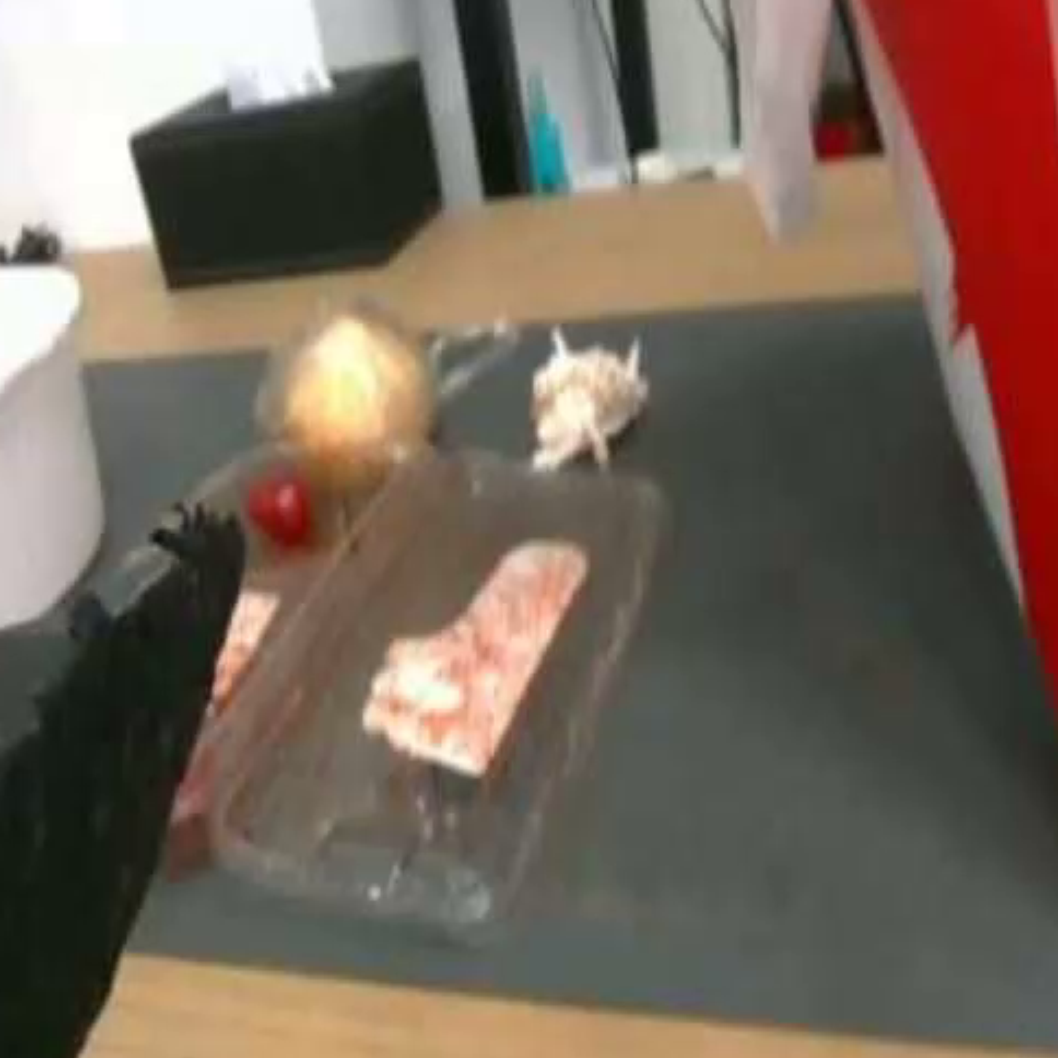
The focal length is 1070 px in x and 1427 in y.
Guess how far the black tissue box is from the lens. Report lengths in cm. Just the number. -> 80.2
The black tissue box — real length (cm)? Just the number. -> 22.7
